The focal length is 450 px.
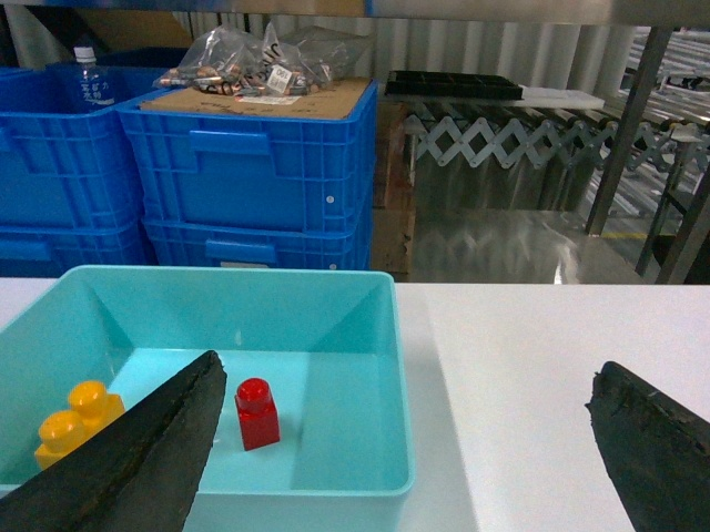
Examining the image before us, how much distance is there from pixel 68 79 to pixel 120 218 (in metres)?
0.489

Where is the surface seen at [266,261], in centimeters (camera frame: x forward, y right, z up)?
(65.3, -13.7, 2.4)

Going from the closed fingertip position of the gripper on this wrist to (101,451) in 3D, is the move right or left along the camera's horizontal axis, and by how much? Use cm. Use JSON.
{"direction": "left", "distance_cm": 5.0}

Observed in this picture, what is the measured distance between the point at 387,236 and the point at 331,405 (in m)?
0.717

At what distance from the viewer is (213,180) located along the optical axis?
0.620 m

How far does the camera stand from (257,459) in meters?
0.373

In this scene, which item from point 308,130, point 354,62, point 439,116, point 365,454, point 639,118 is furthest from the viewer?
point 439,116

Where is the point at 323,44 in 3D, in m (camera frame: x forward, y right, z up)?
(0.835, -0.070, 0.439)

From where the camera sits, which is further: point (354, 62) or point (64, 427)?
point (354, 62)

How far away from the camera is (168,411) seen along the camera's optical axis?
0.079m

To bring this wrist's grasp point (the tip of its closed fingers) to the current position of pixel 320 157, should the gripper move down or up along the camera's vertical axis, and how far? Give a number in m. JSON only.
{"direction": "up", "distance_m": 0.181}

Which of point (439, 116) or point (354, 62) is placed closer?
point (354, 62)

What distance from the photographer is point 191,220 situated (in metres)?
0.656

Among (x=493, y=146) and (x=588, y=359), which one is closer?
(x=588, y=359)

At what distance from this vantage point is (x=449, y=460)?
383 mm

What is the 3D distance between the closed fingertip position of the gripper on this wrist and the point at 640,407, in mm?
47

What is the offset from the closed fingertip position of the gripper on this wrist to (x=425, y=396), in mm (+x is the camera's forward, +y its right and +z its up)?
(344, 56, -96)

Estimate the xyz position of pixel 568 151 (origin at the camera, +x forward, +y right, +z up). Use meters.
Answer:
(1.564, 0.734, 0.448)

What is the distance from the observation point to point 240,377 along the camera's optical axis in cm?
45.4

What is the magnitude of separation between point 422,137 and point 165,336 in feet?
3.880

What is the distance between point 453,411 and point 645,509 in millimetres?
360

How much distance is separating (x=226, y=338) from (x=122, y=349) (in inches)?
4.48

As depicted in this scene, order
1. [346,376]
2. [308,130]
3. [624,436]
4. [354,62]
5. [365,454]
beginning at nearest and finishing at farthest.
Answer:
[624,436]
[365,454]
[346,376]
[308,130]
[354,62]

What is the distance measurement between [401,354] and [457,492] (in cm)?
12.5

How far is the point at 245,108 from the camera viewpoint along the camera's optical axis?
0.686m

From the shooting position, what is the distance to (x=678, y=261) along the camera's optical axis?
102.5 centimetres

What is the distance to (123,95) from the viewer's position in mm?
904
